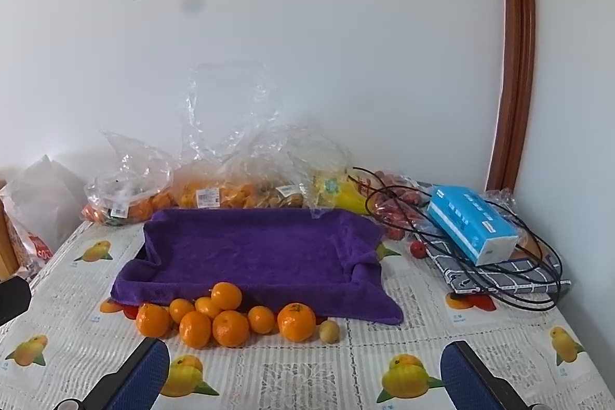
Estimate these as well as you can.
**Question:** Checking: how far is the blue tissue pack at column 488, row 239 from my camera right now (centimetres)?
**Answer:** About 41.7 centimeters

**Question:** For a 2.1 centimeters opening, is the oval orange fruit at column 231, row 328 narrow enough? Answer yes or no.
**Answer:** No

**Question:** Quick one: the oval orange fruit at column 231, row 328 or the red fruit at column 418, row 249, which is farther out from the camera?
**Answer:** The red fruit

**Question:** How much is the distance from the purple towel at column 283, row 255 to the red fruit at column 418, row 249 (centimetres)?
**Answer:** About 21.4 centimeters

